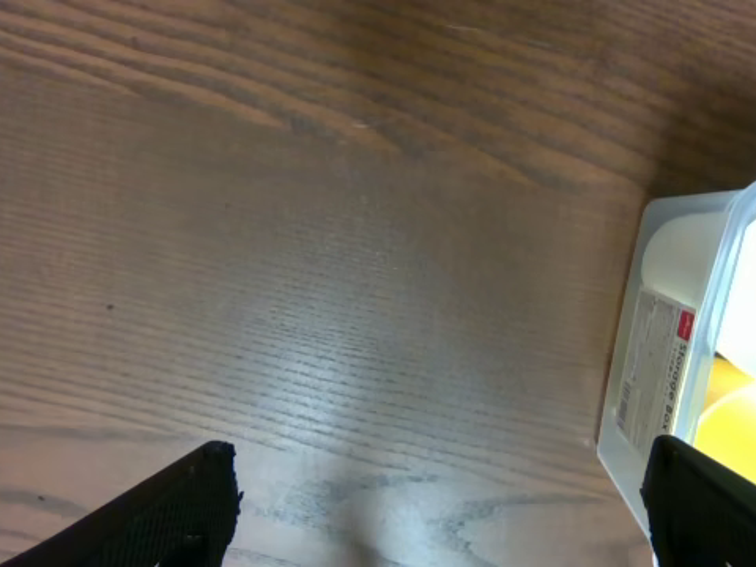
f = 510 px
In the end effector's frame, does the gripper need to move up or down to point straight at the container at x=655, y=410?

down

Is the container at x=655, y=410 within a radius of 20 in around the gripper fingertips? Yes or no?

yes

